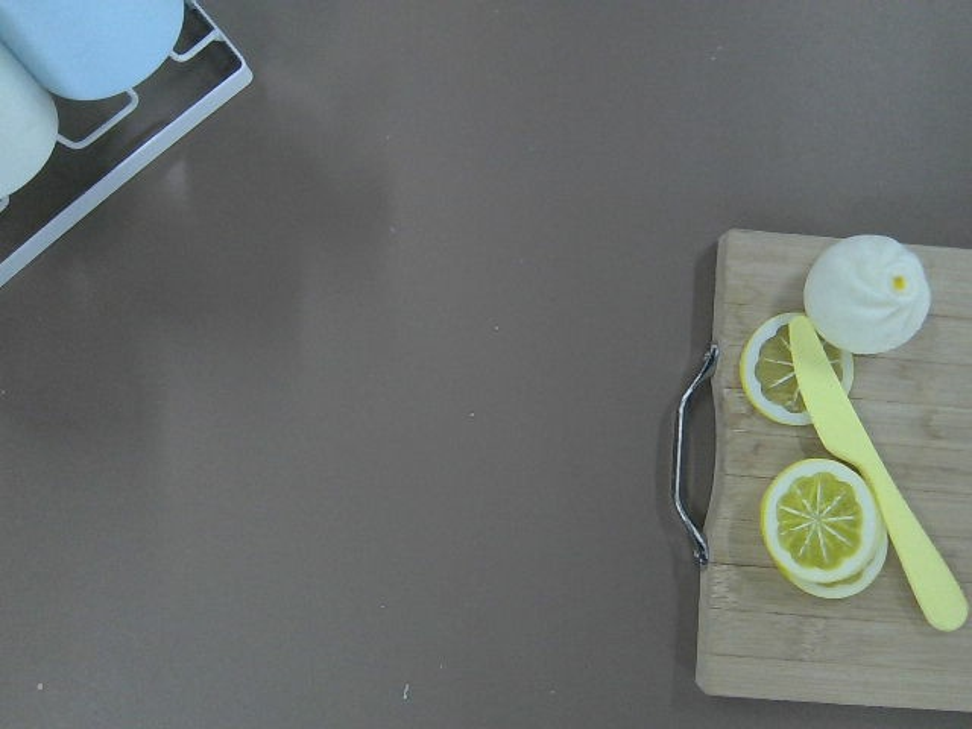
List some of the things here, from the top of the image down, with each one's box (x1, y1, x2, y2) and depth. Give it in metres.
white dish rack: [0, 0, 252, 286]; 0.382 m
white cup: [0, 0, 184, 100]; 0.273 m
white cup: [0, 44, 58, 199]; 0.285 m
wooden cutting board: [697, 231, 972, 711]; 0.350 m
lemon slice: [740, 313, 854, 425]; 0.364 m
yellow knife: [790, 316, 969, 630]; 0.346 m
lemon slice: [761, 459, 885, 585]; 0.344 m
lemon slice: [785, 529, 888, 598]; 0.344 m

